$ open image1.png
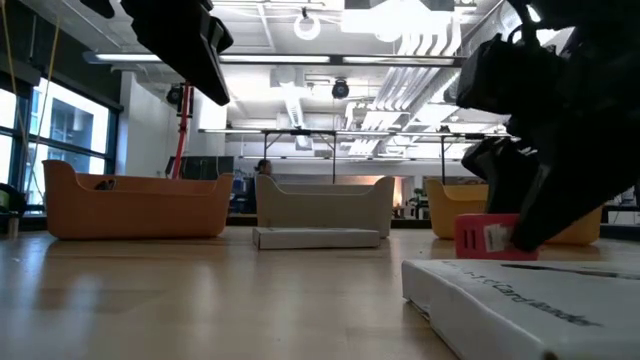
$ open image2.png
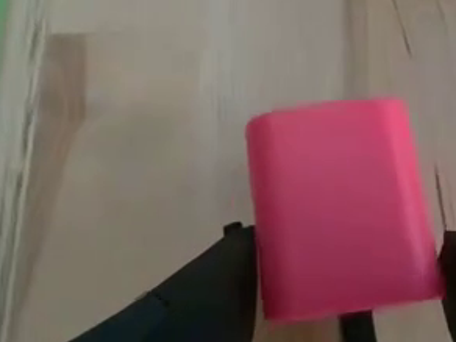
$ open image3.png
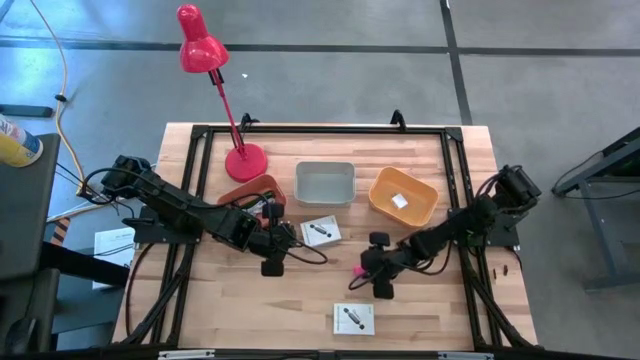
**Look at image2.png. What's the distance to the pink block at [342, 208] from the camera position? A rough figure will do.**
Somewhere near 94mm.

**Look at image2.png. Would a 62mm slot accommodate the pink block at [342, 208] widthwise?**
yes

